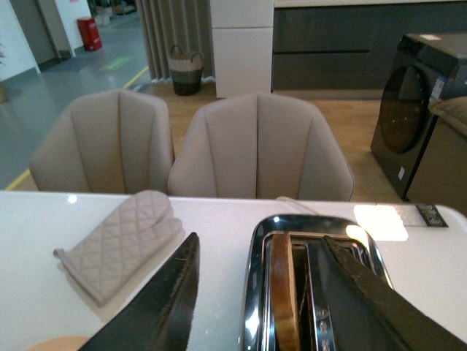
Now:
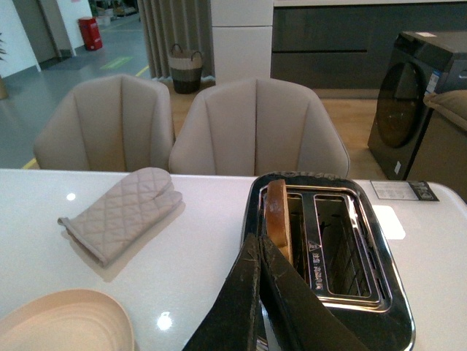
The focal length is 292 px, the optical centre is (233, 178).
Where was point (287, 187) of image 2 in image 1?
[292, 237]
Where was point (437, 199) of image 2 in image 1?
[446, 226]
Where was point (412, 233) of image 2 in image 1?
[420, 264]
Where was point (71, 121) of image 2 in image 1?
[68, 137]
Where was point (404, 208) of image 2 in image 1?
[411, 236]
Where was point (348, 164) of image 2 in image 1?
[353, 183]
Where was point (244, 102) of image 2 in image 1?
[245, 119]
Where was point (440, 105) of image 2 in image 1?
[445, 112]
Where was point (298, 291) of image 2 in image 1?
on the gripper
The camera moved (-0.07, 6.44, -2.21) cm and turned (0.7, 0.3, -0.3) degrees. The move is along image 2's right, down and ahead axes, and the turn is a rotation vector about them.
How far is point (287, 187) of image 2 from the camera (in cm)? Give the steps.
Same point in image 1: (292, 237)
Lens distortion: small
Without the rotation = (292, 237) rotated by (-0.7, -0.3, 0.3) degrees = (290, 241)
Disparity in y = 241 - 187 = 54 px
Pixels from centre = 241 - 178 = 63 px
Depth = (focal length * move down - pixels from centre * move ahead) / disparity = (292 * 6.44 - 63 * (-2.21)) / 54 = (1880.48 - (-139.23)) / 54 = 2019.71 / 54 = 37.4 cm
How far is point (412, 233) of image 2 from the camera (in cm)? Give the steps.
Same point in image 1: (420, 264)
Lens distortion: small
Without the rotation = (420, 264) rotated by (-0.7, -0.3, 0.3) degrees = (418, 269)
Disparity in y = 269 - 233 = 36 px
Pixels from centre = 269 - 178 = 91 px
Depth = (focal length * move down - pixels from centre * move ahead) / disparity = (292 * 6.44 - 91 * (-2.21)) / 36 = (1880.48 - (-201.11)) / 36 = 2081.59 / 36 = 57.8 cm
